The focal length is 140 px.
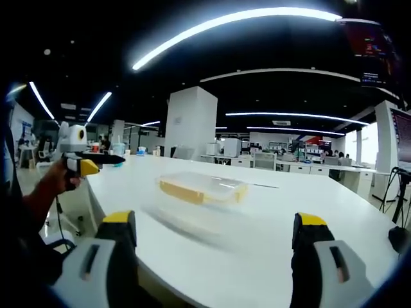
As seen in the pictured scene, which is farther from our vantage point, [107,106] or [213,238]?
[107,106]

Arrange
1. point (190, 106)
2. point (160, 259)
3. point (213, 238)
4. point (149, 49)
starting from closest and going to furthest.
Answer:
point (160, 259) < point (213, 238) < point (149, 49) < point (190, 106)

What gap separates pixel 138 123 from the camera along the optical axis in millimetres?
5223

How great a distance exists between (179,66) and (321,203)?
3429mm

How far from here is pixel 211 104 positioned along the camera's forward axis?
3963 millimetres

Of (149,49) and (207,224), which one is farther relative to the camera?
(149,49)

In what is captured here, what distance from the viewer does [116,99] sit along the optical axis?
394.4 cm

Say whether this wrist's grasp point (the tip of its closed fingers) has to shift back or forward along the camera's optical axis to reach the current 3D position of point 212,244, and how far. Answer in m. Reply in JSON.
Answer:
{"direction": "forward", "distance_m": 0.063}

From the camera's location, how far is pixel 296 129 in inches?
201.91

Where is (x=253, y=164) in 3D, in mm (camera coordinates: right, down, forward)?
(817, 174, 2569)

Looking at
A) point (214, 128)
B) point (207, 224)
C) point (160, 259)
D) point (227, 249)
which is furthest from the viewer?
point (214, 128)

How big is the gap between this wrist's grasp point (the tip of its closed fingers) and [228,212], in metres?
0.22

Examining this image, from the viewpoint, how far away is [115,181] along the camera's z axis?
458mm

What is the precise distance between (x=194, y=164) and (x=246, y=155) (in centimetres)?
200.7

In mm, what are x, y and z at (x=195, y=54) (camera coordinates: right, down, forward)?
(-339, -2135, 2239)

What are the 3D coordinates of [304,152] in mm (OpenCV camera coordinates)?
(4174, -181, 5093)

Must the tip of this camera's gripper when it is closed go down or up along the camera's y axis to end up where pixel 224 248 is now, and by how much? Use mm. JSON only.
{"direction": "down", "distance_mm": 94}

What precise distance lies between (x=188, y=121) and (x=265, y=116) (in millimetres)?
3394

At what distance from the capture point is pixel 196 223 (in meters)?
0.26

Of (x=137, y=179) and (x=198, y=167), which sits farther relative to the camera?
(x=198, y=167)

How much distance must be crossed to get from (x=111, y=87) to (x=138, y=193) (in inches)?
185.41

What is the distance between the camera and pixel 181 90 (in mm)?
3696

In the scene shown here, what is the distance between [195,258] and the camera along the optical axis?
0.500 feet

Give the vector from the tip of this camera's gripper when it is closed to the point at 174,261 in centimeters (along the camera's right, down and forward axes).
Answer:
(-6.4, 9.1, 1.3)

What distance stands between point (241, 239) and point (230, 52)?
2.95 meters

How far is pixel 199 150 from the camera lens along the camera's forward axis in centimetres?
346.7

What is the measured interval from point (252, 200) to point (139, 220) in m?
0.33
